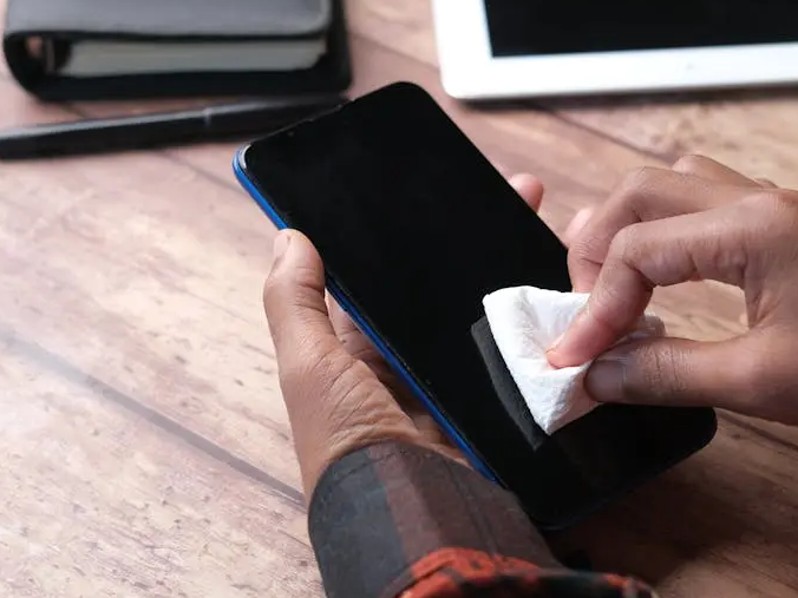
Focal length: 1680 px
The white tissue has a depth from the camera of 20.0 in.
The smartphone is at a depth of 20.8 in.
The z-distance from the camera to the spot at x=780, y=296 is 19.0 in.
